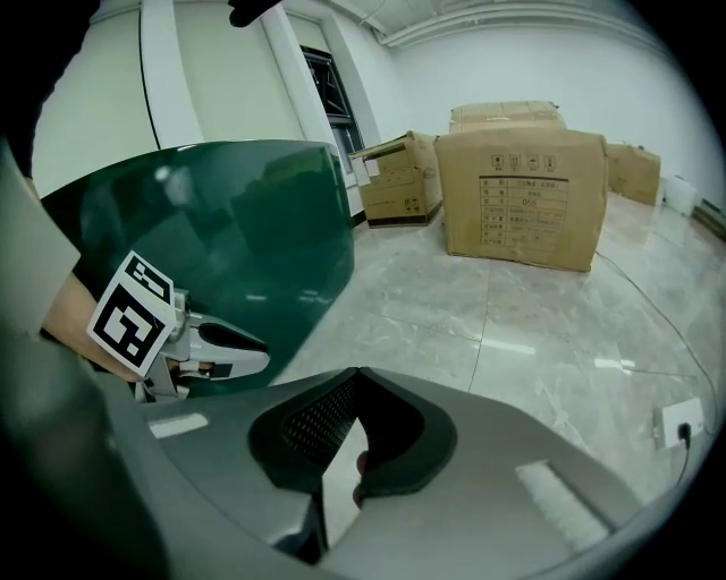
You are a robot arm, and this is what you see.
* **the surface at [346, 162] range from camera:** 165.0 centimeters
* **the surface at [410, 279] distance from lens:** 61.6 centimeters
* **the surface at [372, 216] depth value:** 117.9 centimeters
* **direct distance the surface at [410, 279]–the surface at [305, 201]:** 43.1 centimeters
